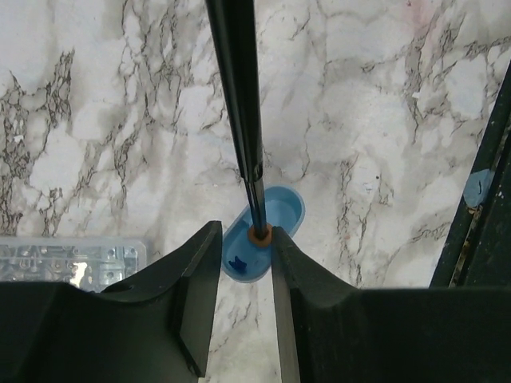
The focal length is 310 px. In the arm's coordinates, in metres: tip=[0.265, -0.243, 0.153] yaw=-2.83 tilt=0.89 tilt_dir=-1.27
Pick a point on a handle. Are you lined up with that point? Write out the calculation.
Handle: pixel (254, 191)
Going straight down, the gripper lands at: (245, 231)
Error right in the picture ≈ 0.004 m
Error up in the picture ≈ 0.020 m
Picture right, in the arm's axes = (cos(yaw), sin(yaw)) = (cos(-2.83), sin(-2.83)) = (-0.952, -0.307)
Picture up, in the arm's axes = (-sin(yaw), cos(yaw)) = (0.307, -0.952)
Move = error right · picture right + error up · picture up = 0.004 · (-0.952, -0.307) + 0.020 · (0.307, -0.952) = (0.002, -0.020) m
Target = tip + move = (0.265, -0.243) + (0.002, -0.020) = (0.267, -0.263) m
Length of the move = √(0.002² + (-0.020)²) = 0.02010 m
Lined up (within 0.02 m)? 0.02010 ≥ 0.02, so no
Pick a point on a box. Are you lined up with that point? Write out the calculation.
Box: pixel (72, 257)
Going straight down, the gripper lands at: (245, 231)
Error right in the picture ≈ -0.158 m
Error up in the picture ≈ -0.034 m
Picture right, in the arm's axes = (cos(yaw), sin(yaw)) = (cos(-2.83), sin(-2.83)) = (-0.952, -0.307)
Picture up, in the arm's axes = (-sin(yaw), cos(yaw)) = (0.307, -0.952)
Move = error right · picture right + error up · picture up = -0.158 · (-0.952, -0.307) + (-0.034) · (0.307, -0.952) = (0.140, 0.081) m
Target = tip + move = (0.265, -0.243) + (0.140, 0.081) = (0.405, -0.162) m
Length of the move = √(0.140² + 0.081²) = 0.162 m
Lined up (within 0.02 m)? 0.162 ≥ 0.02, so no
